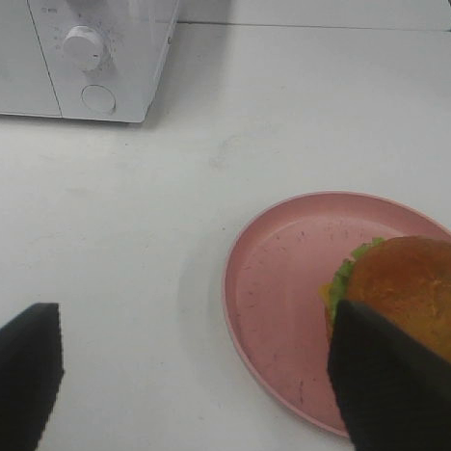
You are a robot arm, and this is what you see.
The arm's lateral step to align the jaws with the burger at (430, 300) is 0.140 m right.
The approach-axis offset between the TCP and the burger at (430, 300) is 0.141 m.
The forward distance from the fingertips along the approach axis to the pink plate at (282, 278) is 0.257 m.
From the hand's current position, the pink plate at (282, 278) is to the right.
